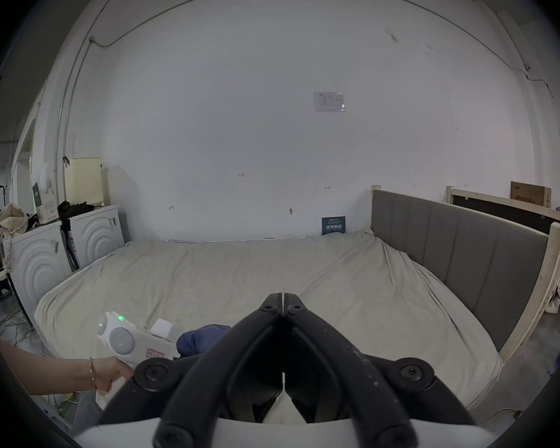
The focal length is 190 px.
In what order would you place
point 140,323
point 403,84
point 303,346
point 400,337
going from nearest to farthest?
1. point 303,346
2. point 400,337
3. point 140,323
4. point 403,84

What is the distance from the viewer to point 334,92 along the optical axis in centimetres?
109.0

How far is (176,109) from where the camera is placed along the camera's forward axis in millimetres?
1170

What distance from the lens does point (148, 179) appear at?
1328mm

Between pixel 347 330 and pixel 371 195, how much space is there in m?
0.999

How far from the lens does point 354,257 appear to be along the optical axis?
837 mm

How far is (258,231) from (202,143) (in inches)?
31.56

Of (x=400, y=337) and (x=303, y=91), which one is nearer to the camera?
(x=400, y=337)

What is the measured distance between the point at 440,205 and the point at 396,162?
851 mm

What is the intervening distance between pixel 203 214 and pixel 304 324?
1.430 meters

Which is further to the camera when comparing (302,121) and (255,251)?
(302,121)

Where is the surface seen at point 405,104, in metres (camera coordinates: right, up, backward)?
(1.008, 0.961, -1.049)

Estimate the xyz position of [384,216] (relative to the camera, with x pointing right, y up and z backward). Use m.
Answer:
(0.620, 0.043, -0.989)

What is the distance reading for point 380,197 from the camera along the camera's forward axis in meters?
1.031

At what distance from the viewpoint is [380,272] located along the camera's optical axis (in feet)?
2.194

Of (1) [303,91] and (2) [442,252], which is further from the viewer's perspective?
(1) [303,91]

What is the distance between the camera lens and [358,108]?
1.106 metres

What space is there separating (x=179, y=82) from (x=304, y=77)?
3.424ft

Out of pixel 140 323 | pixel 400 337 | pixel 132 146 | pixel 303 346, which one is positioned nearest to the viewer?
pixel 303 346

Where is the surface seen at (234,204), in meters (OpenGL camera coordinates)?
(-0.336, 0.143, -1.333)

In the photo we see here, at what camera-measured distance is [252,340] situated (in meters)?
0.066

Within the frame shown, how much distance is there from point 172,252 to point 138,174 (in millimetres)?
884

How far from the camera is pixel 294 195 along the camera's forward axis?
50.98 inches
